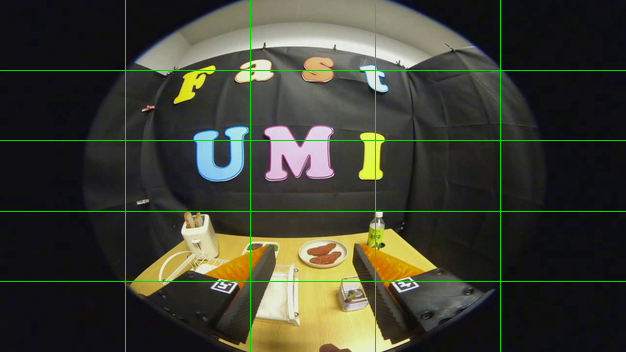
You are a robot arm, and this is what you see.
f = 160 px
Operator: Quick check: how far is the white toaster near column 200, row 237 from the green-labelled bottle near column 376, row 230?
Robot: 66.2 cm
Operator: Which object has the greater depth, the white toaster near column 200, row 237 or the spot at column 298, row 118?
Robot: the spot at column 298, row 118
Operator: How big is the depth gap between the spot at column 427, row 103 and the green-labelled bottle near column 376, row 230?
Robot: 18.0 cm
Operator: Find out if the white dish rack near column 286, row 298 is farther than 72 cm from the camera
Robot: nope
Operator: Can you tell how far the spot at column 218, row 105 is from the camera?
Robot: 61.5 cm
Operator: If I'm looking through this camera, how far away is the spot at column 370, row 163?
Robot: 83.8 cm
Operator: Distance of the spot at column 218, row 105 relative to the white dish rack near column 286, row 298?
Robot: 97.5 cm
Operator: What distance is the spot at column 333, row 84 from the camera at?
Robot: 72.0 cm
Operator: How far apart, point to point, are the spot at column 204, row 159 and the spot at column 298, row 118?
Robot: 52.6 cm
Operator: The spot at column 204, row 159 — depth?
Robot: 65.0 cm
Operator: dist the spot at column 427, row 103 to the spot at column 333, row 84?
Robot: 63.0 cm
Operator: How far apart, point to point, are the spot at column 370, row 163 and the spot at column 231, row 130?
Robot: 74.6 cm
